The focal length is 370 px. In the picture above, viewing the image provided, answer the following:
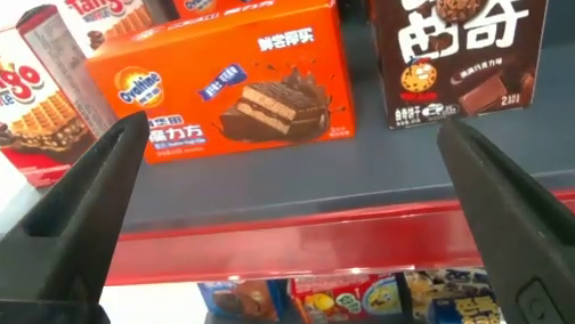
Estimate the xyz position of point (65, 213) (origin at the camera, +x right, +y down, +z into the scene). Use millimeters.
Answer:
(-52, 12, 85)

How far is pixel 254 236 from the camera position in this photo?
0.241 metres

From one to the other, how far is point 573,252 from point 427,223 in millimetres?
142

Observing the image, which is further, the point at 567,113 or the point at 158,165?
the point at 158,165

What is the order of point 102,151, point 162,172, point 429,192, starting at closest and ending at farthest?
point 102,151, point 429,192, point 162,172

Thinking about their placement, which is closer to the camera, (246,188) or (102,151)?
(102,151)

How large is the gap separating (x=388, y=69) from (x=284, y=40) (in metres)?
0.067

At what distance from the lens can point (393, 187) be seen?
0.228 metres

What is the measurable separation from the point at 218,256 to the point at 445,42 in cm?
19.5

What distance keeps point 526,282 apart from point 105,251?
100mm

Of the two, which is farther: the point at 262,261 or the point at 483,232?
the point at 262,261

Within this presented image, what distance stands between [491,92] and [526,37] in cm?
3.7

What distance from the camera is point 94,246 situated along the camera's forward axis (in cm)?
8.7

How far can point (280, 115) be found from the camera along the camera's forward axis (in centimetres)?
26.8

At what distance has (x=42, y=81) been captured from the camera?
9.56 inches

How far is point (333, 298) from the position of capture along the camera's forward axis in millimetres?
563

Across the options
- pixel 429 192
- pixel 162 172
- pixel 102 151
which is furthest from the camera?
pixel 162 172

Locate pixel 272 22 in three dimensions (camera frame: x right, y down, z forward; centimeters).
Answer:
(-1.0, -8.5, 22.7)

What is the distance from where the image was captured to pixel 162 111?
273 millimetres

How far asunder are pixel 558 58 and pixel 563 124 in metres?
0.079

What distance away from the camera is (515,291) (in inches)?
3.59

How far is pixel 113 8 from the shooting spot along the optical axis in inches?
15.40

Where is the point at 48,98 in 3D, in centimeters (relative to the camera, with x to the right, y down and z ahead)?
(-16.8, -4.4, 25.1)
